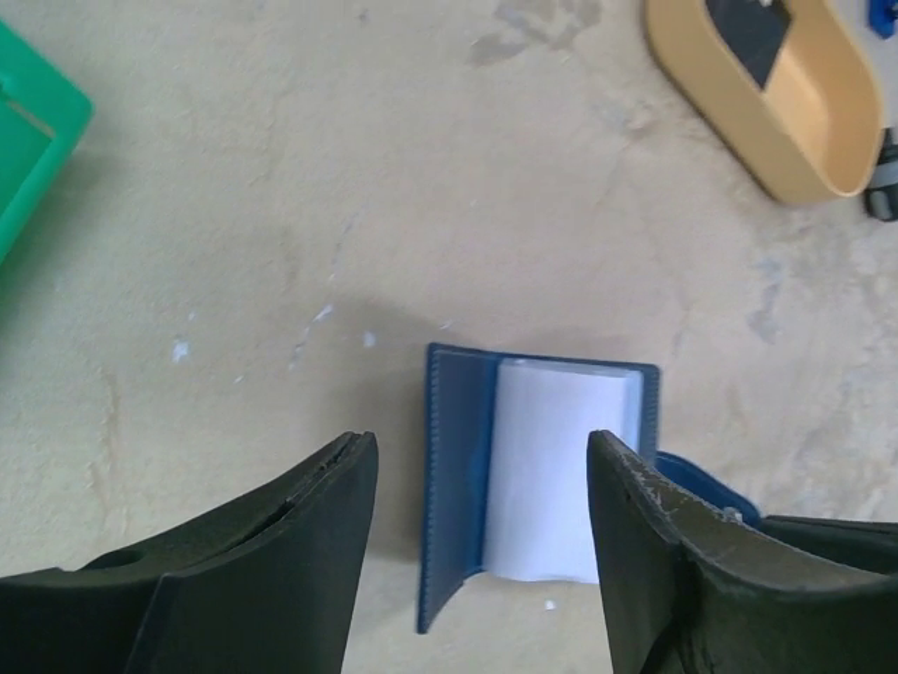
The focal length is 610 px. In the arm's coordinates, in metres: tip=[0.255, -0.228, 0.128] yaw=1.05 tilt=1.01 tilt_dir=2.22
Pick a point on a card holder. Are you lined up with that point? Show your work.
Card holder: at (455, 464)
Where the gripper would land if lowered vertically: (337, 417)
Gap right in the image ≈ 0.042 m
Gap up in the image ≈ -0.020 m
Image right, in the arm's axes = (cos(yaw), sin(yaw)) = (cos(1.05), sin(1.05)) = (0.498, 0.867)
Image up, in the arm's axes = (-sin(yaw), cos(yaw)) = (-0.867, 0.498)
Move = gap right · image right + gap up · image up = 0.042 · (0.498, 0.867) + (-0.020) · (-0.867, 0.498) = (0.038, 0.026) m
Goal = tip + move = (0.255, -0.228) + (0.038, 0.026) = (0.293, -0.202) m
Distance to move = √(0.038² + 0.026²) = 0.046 m
Lined up (within 0.02 m)? 0.046 ≥ 0.02, so no
